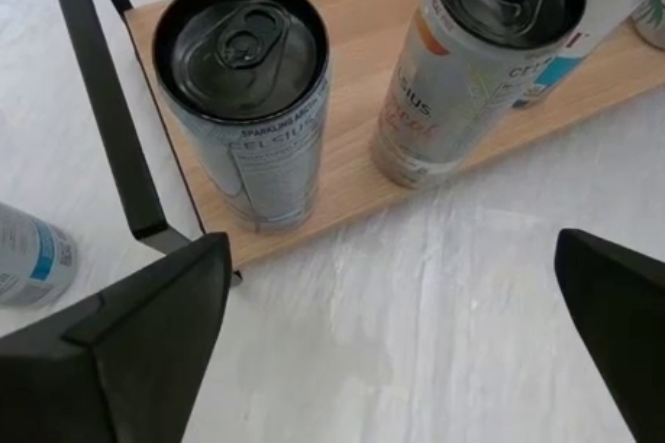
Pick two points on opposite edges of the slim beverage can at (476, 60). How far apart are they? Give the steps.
Physical size ≈ 5.1 cm
Edges: (408, 33), (529, 82)
Size in the image = √((529 − 408)² + (82 − 33)²) = 131 px
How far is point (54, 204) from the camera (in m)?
0.322
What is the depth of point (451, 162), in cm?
26.6
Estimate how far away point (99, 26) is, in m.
0.169
